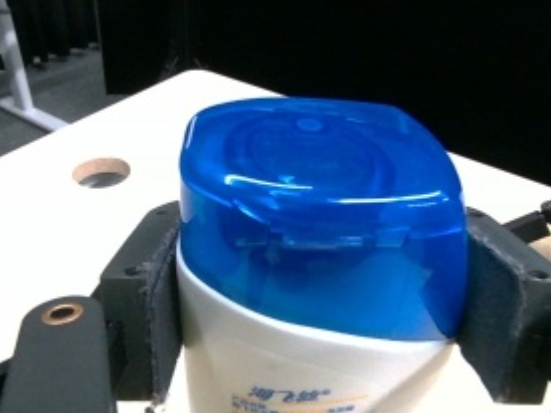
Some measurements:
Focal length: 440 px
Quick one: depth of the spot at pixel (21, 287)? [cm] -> That's 27.8 cm.
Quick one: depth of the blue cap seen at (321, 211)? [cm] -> That's 6.5 cm.
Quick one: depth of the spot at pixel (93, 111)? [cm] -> That's 171.2 cm.
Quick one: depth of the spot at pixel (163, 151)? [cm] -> That's 41.3 cm.
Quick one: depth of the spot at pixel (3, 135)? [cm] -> That's 151.2 cm.
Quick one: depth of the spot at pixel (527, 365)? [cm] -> That's 7.4 cm.
